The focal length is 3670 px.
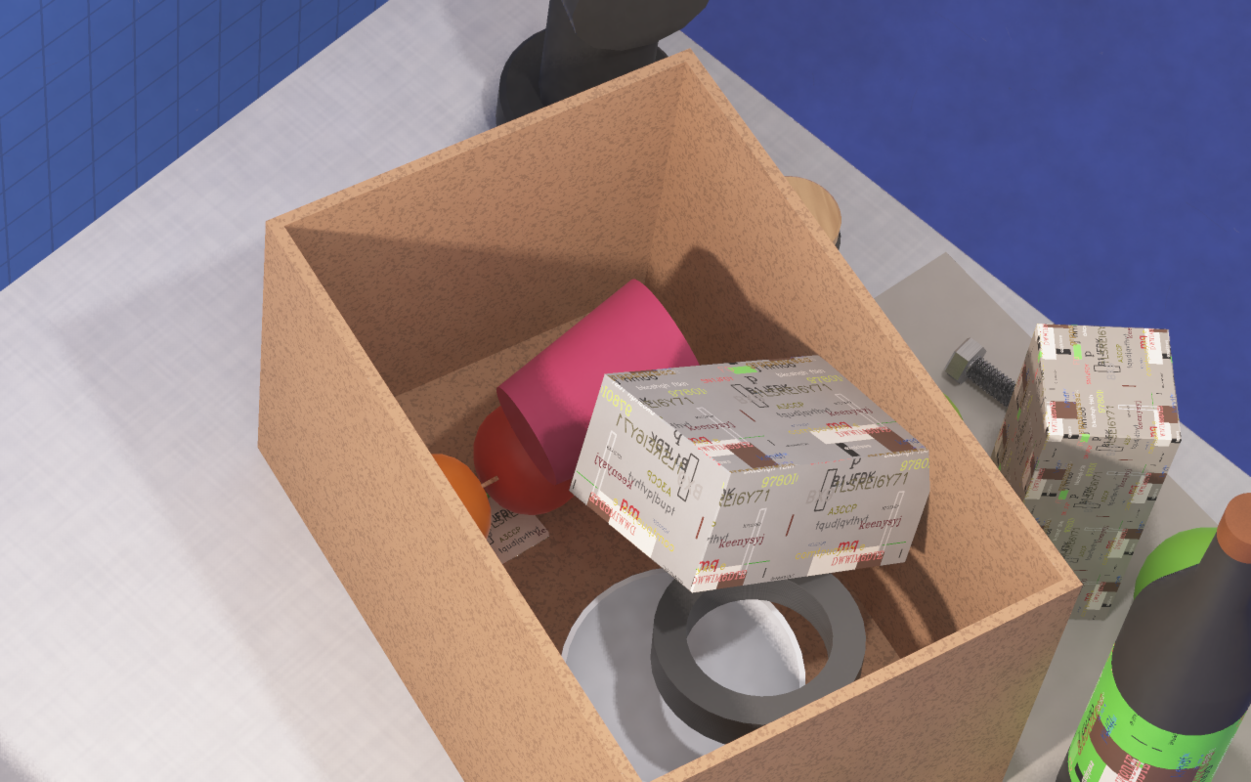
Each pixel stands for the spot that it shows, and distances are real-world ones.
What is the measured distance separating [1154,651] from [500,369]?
0.467 meters

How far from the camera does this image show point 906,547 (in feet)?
6.376

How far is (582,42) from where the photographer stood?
212.4cm

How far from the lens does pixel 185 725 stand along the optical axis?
198.6cm

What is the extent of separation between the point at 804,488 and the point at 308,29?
1.727ft

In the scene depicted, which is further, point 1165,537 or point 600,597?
point 1165,537

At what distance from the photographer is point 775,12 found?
320.0 cm

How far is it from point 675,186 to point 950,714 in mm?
366

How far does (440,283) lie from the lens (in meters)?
2.038

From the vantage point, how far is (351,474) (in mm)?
1946

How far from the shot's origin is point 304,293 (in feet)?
6.216

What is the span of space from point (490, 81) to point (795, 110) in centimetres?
92.3

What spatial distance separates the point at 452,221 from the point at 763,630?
0.920ft

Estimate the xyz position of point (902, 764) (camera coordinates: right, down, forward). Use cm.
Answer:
(14.4, 19.4, 190.2)

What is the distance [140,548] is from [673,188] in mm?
361

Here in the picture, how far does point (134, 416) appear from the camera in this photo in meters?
2.091

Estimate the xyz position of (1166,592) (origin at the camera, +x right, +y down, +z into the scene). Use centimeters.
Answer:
(27.1, 10.1, 184.0)

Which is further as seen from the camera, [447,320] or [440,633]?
[447,320]

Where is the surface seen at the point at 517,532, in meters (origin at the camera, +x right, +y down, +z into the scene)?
(-0.061, 0.080, 2.070)

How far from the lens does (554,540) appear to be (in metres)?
2.070
